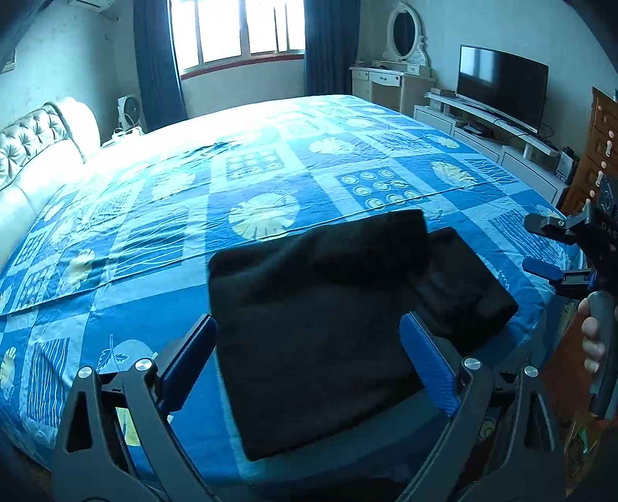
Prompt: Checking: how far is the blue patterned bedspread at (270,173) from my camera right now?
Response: That's 50.0 cm.

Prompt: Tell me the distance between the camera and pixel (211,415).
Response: 16.5 cm or so.

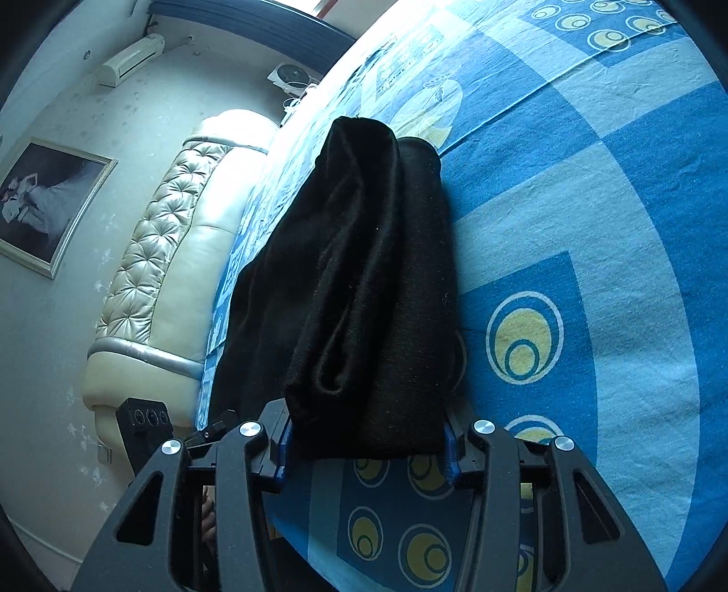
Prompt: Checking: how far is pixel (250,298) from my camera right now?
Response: That's 22.6 cm.

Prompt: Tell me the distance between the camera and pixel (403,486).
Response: 11.4 cm or so.

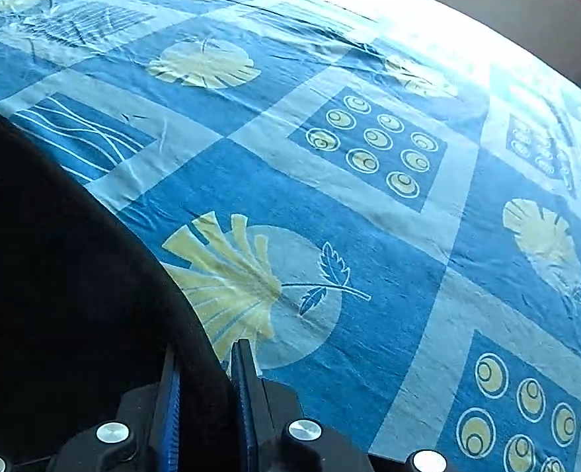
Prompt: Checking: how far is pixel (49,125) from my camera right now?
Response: That's 30.8 cm.

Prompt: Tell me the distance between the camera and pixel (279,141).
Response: 36.3 cm or so.

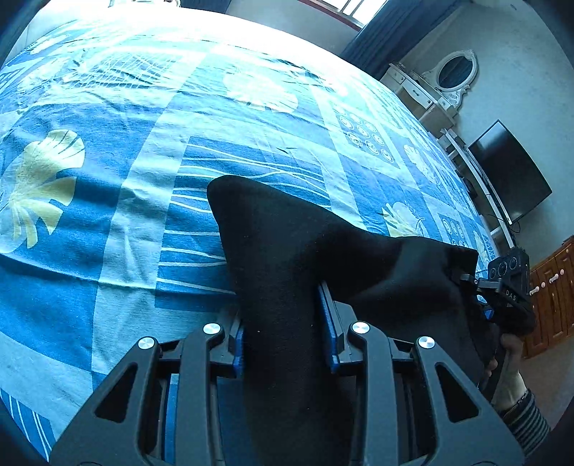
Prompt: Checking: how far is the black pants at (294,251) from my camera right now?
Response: That's 10.5 cm.

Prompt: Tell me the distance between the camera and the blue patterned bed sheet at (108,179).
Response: 12.0 cm or so.

